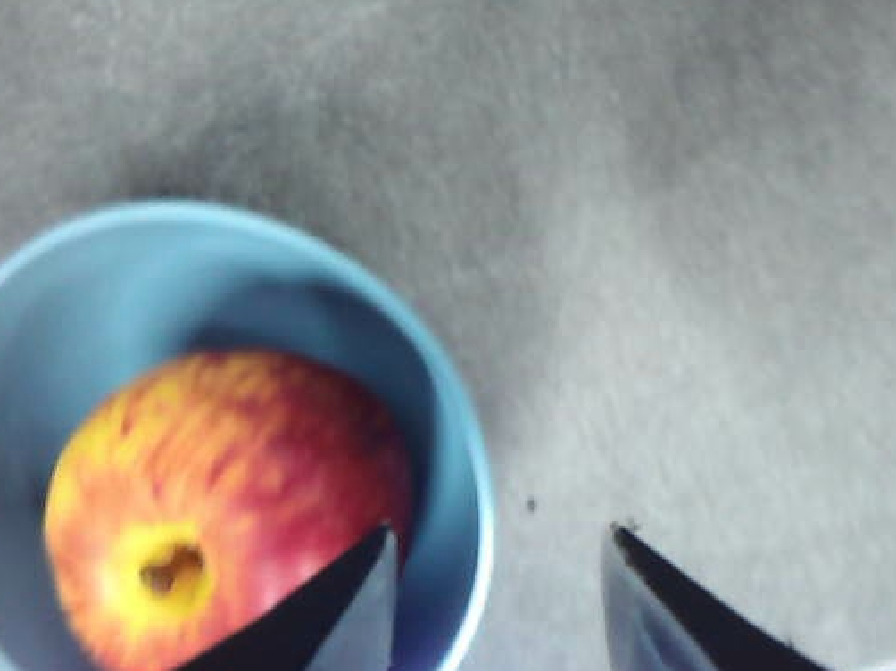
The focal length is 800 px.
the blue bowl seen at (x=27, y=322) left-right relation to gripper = Left
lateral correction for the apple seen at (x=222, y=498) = Left
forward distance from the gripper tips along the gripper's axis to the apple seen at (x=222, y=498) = 0.015 m
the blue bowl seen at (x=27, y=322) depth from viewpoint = 0.168 m
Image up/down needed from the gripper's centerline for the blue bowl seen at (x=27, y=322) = Up
